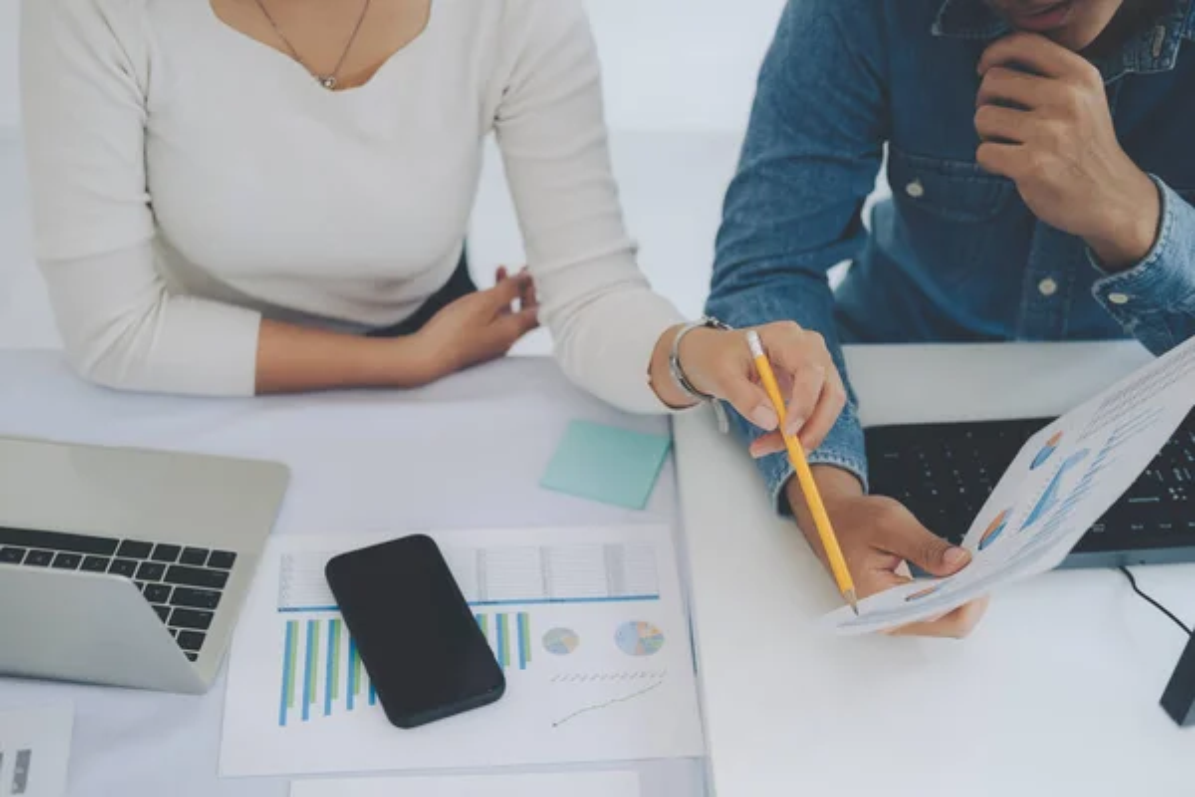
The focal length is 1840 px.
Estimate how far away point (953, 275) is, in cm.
146.8
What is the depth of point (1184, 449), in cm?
124.2
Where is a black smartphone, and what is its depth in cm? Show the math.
Position in the image: (415, 632)
Opposite edges: (365, 548), (463, 710)
Span in the image = √((463 − 365)² + (710 − 548)²) = 189 px
Actual span ≈ 11.8 cm
Distance from the camera = focal length × actual span ÷ span in the image = 1840 × 11.8 ÷ 189 = 114.9 cm
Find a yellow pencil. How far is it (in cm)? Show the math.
Position in the image: (805, 475)
Opposite edges: (749, 331), (857, 612)
Span in the image = √((857 − 749)² + (612 − 331)²) = 301 px
Actual span ≈ 18.5 cm
Distance from the camera = focal length × actual span ÷ span in the image = 1840 × 18.5 ÷ 301 = 113.1 cm
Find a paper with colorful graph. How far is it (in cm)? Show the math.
Position in the image: (534, 630)
Opposite edges: (228, 686), (686, 638)
Span in the image = √((686 − 228)² + (686 − 638)²) = 461 px
Actual span ≈ 28.7 cm
Distance from the camera = focal length × actual span ÷ span in the image = 1840 × 28.7 ÷ 461 = 114.6 cm
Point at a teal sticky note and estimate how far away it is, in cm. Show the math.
Position in the image: (606, 465)
Opposite edges: (548, 465), (662, 465)
Span in the image = 662 − 548 = 114 px
Actual span ≈ 7.9 cm
Distance from the camera = focal length × actual span ÷ span in the image = 1840 × 7.9 ÷ 114 = 127.5 cm
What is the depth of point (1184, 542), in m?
1.19
